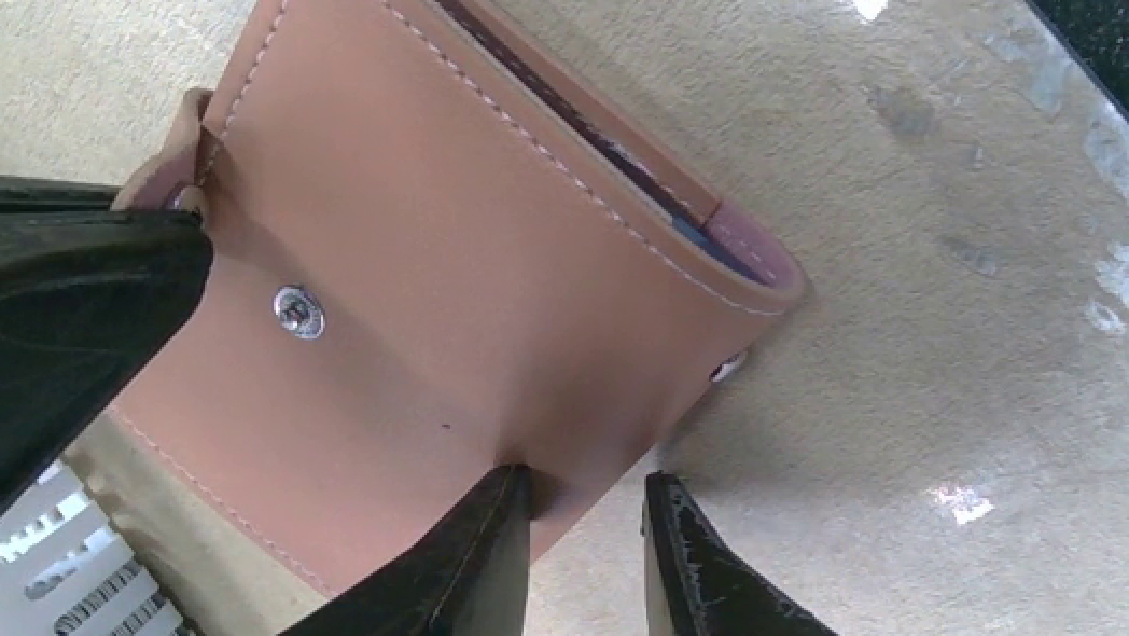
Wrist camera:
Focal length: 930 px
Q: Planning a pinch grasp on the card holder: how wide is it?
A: about 80 mm
